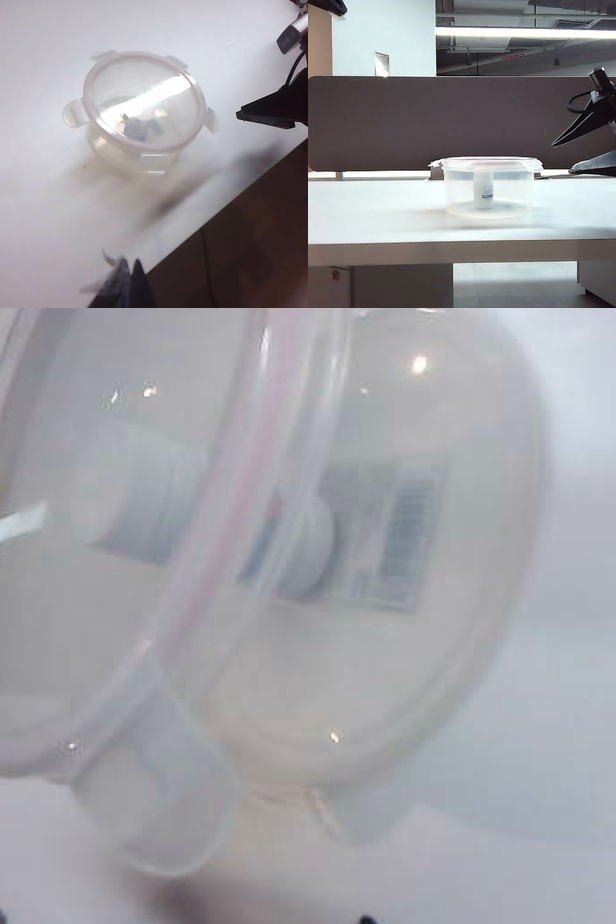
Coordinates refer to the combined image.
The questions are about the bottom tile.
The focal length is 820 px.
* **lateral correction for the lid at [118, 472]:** Left.
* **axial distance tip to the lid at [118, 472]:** 5.0 in.
